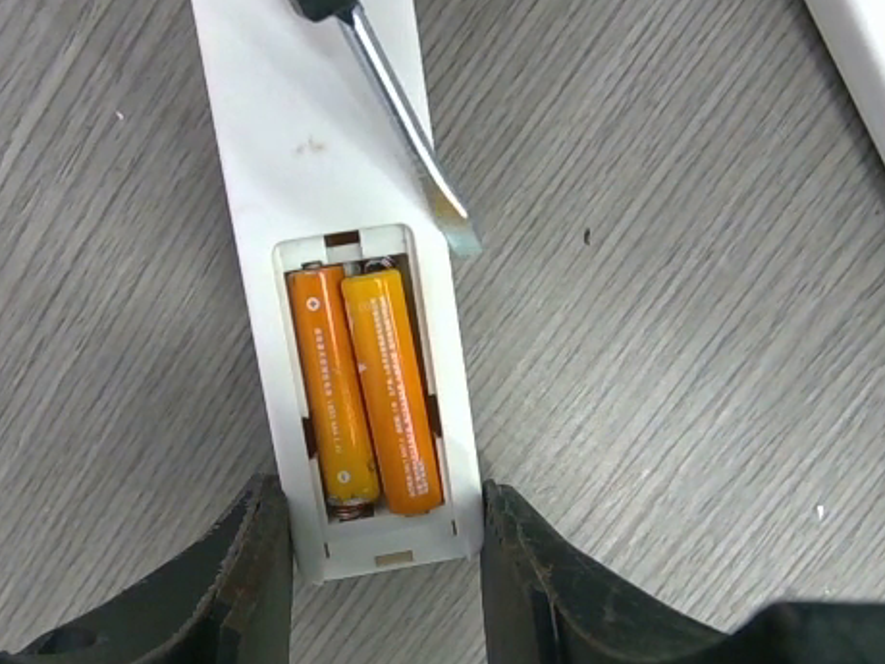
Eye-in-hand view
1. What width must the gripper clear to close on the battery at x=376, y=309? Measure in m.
0.010
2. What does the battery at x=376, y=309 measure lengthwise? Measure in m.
0.043
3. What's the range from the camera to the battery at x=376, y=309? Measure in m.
0.126
